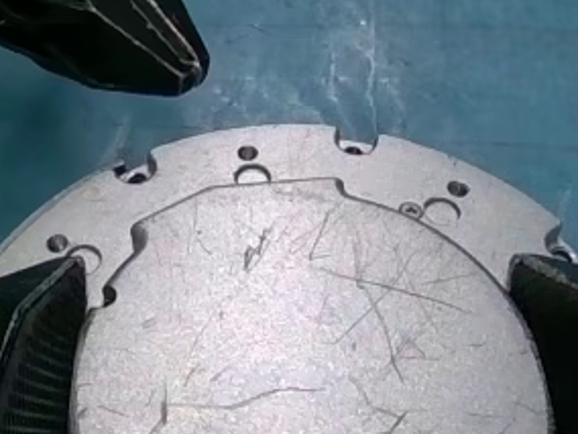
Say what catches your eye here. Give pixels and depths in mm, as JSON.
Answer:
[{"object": "lid", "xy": [304, 408], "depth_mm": 82}]

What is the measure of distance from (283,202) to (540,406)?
38mm

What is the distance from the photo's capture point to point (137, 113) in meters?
0.19

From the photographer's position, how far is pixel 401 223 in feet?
0.33

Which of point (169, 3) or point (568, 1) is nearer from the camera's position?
point (169, 3)

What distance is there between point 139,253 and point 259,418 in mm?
26

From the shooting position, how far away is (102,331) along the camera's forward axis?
0.287 ft

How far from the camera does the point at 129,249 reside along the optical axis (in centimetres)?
9.9

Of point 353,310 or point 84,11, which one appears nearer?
point 353,310

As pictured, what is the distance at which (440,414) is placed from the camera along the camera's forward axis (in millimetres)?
82

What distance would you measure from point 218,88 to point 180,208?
9.7 cm

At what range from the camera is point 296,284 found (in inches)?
3.64

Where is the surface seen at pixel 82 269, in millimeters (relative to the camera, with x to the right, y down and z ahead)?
(-25, 6, 94)

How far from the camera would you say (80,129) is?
0.606 ft

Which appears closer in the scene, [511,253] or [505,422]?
[505,422]

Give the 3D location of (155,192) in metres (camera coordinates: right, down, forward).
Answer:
(-0.018, -0.003, 0.108)

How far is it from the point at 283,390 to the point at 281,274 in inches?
0.60

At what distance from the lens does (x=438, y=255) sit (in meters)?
0.10
